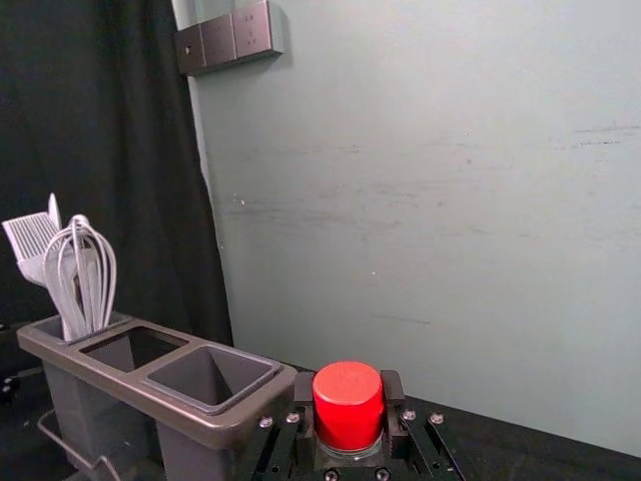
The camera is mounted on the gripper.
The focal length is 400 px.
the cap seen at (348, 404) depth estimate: 5.4 inches.
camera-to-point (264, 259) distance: 35.3 inches.
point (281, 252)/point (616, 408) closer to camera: Point (616, 408).
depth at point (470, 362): 27.6 inches.
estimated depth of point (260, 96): 31.5 inches.
